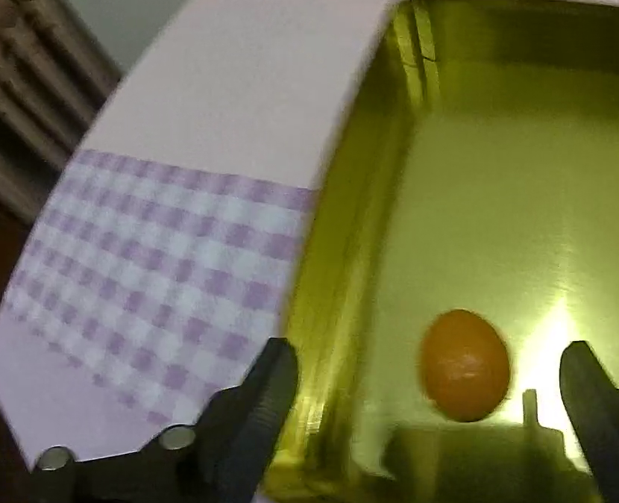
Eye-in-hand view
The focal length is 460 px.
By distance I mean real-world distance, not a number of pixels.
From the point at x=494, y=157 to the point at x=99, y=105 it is 1.06 metres.
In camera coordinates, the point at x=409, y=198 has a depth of 0.21 metres.
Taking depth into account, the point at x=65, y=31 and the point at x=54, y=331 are 0.88 metres apart.
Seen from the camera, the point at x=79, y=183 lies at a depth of 0.31 metres.
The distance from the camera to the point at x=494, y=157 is 0.20 metres.
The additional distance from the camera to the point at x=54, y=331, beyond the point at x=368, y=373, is 0.08 metres.
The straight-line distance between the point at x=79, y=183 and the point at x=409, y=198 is 0.25 metres.
